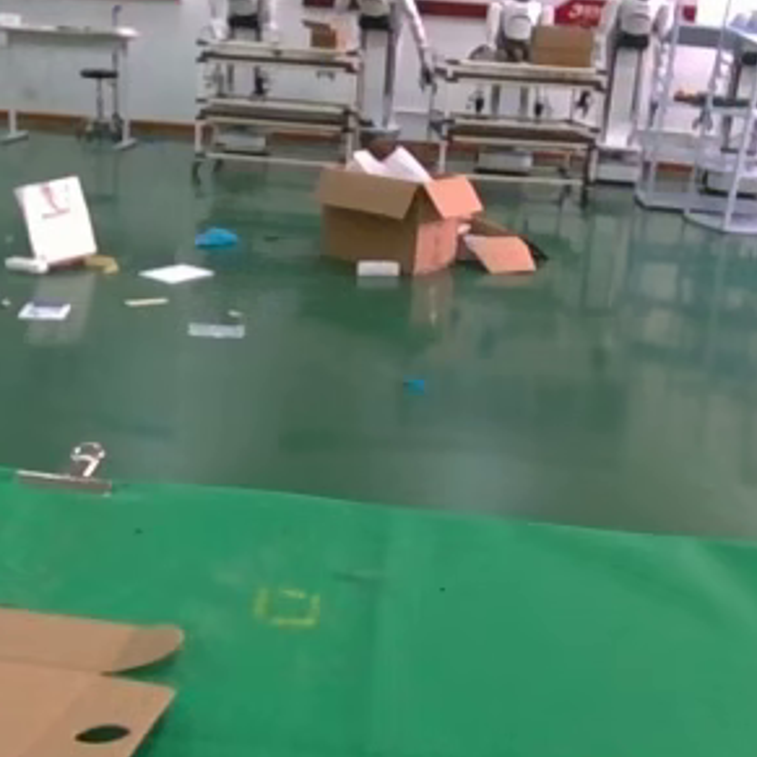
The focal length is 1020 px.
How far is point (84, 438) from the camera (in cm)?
265.6
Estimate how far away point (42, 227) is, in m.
4.01
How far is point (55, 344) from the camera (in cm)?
328.6
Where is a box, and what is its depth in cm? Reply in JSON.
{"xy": [375, 217], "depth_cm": 433.3}
